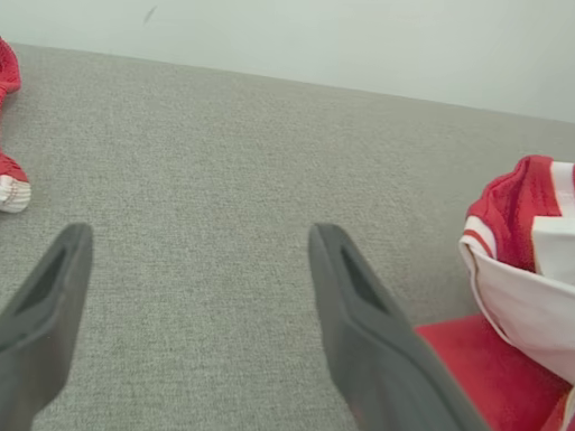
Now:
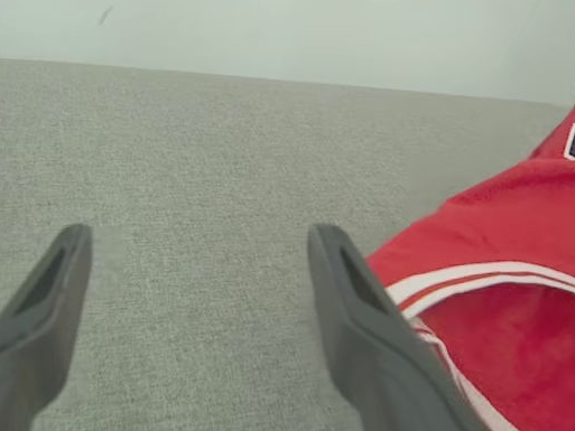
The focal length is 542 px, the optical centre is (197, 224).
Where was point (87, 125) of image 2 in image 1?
[135, 112]
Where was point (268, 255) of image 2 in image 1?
[297, 238]
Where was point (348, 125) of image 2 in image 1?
[377, 129]
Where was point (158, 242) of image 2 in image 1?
[197, 218]
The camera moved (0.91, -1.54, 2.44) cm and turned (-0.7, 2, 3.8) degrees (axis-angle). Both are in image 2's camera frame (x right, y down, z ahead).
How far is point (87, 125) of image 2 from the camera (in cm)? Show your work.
In image 1: (135, 112)
Lens distortion: small
Corrected for the turn = (135, 112) rotated by (0.7, -2, -3.8) degrees = (108, 110)
Shift in x = 108 − 87 = 21 px
Pixels from centre = 108 − 197 = -89 px
Depth = (focal length × move right − pixels from centre × move ahead) / shift = (542 × 0.91 − (-89) × 2.44) / 21 = (493.22 − (-217.16)) / 21 = 710.38 / 21 = 33.8 cm
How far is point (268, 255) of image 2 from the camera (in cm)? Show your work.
In image 1: (297, 238)
Lens distortion: small
Corrected for the turn = (297, 238) rotated by (0.7, -2, -3.8) degrees = (278, 225)
Shift in y = 225 − 255 = -30 px
Pixels from centre = 225 − 224 = 1 px
Depth = (focal length × move down − pixels from centre × move ahead) / shift = (542 × (-1.54) − 1 × 2.44) / (-30) = (-834.68 − 2.44) / (-30) = -837.12 / (-30) = 27.9 cm
